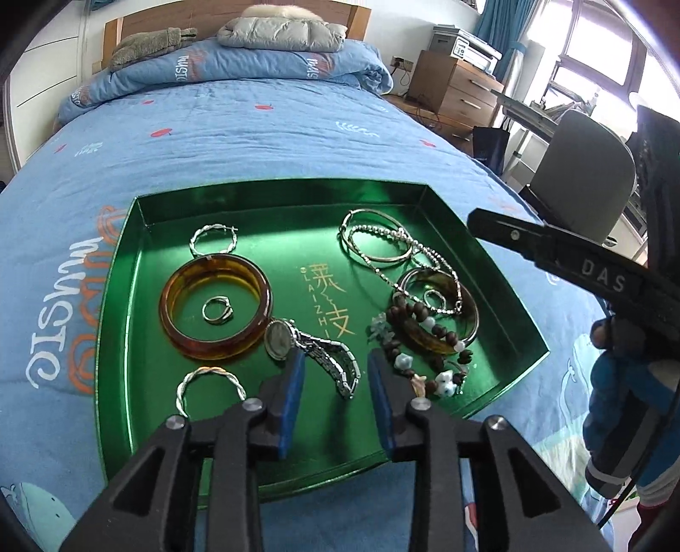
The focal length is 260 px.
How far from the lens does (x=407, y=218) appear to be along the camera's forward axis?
26.7 centimetres

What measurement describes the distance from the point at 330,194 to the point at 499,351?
0.209m

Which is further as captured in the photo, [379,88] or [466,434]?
[379,88]

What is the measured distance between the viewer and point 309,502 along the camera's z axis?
0.330 feet

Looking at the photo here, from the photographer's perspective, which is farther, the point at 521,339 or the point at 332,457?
the point at 521,339

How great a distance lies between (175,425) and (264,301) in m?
0.099

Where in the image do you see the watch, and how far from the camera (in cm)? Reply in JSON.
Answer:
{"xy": [315, 353], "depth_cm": 14.9}

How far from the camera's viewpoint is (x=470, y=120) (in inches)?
52.53

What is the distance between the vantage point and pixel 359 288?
0.638ft

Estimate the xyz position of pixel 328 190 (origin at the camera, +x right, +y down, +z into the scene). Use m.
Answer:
(-0.007, -0.090, 0.234)

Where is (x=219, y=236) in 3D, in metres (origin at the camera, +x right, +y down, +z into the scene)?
(-0.095, -0.040, 0.195)

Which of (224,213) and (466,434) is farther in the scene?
(224,213)

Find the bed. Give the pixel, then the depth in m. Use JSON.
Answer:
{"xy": [255, 140], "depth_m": 0.341}

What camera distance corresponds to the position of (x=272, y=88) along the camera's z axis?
0.655m

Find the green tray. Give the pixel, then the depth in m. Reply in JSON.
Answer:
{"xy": [123, 340], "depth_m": 0.121}

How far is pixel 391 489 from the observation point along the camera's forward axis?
0.363 ft

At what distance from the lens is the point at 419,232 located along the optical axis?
258 millimetres

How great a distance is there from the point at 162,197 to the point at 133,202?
28 mm

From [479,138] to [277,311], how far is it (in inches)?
69.62

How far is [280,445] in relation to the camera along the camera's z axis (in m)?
0.065
